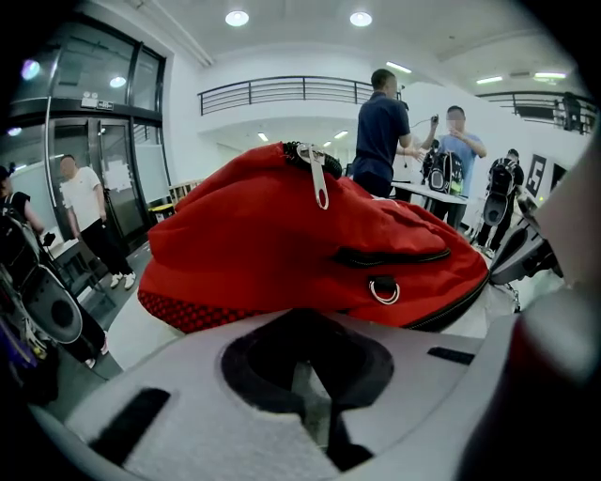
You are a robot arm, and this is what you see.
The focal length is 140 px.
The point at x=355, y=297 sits 11.2 centimeters from the camera.
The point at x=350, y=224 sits 9.8 centimeters from the camera.
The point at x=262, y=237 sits 8.1 centimeters from the camera.
